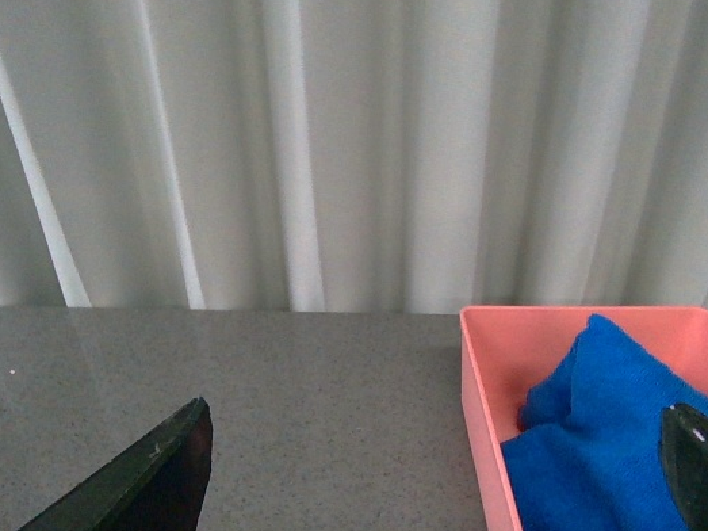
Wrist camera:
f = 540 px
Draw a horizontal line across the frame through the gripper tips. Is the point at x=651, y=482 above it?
No
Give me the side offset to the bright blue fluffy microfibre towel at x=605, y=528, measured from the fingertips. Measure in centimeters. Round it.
14 centimeters to the right
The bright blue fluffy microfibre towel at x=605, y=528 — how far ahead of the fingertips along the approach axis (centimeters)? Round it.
Approx. 16 centimeters
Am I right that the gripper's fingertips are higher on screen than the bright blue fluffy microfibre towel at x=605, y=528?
Yes
